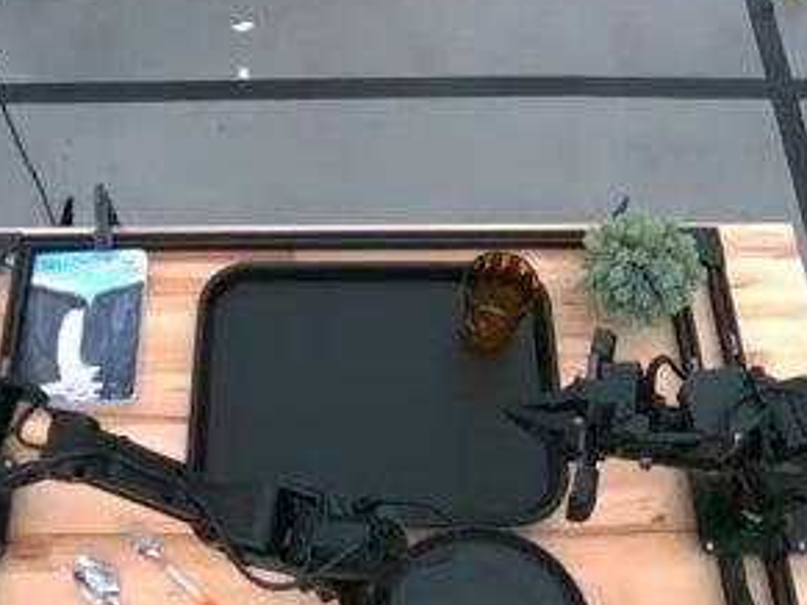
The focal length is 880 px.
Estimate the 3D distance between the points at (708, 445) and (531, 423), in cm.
15.7
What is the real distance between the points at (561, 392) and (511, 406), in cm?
4.7
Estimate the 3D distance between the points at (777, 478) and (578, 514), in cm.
26.1
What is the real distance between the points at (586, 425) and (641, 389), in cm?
6.8
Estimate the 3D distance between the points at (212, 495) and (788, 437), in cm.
50.0
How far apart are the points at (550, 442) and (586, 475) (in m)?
0.07
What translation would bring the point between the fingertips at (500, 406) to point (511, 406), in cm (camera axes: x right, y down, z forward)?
0.9, 0.0, -1.0
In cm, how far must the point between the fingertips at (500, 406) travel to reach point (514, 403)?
1.5
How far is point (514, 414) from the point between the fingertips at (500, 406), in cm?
1.8
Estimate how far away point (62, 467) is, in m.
0.68
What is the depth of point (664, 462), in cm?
79.3
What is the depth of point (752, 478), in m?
0.92
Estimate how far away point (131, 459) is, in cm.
71.8
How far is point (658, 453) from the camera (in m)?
0.79
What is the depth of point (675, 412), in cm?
78.8
